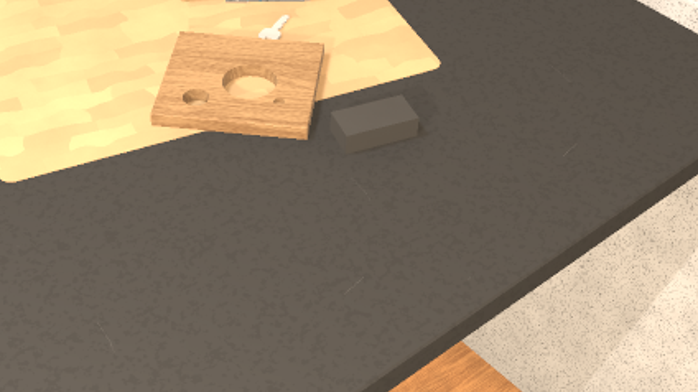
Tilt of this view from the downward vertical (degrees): 47
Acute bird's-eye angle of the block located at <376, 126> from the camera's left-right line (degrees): 23
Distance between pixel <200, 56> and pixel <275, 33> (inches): 4
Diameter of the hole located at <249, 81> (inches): 2
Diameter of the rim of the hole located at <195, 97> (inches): 1
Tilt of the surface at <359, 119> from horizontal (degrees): 0
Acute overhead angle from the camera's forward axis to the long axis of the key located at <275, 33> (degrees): 23
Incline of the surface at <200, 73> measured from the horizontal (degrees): 0
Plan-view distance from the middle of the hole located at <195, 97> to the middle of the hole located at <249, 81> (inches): 2
